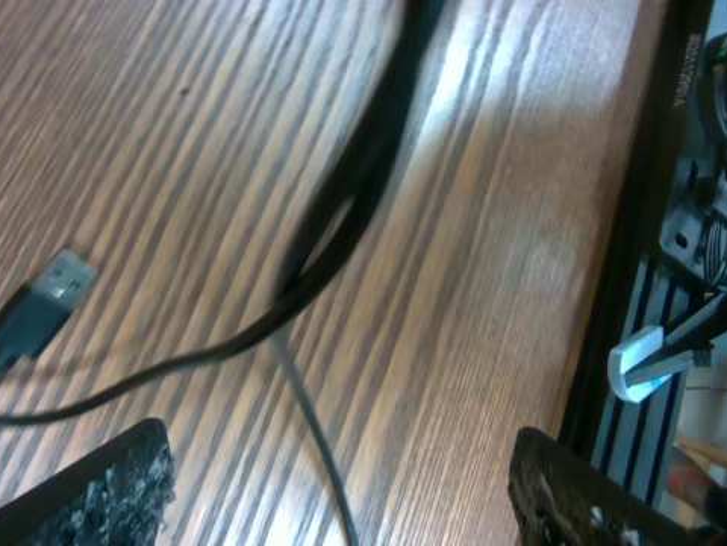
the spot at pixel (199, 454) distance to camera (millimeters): 158
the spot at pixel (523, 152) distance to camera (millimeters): 229
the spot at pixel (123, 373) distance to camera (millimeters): 147
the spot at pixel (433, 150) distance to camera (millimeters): 205
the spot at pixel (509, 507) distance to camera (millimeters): 223
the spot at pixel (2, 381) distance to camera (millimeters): 132
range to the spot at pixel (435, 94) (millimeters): 205
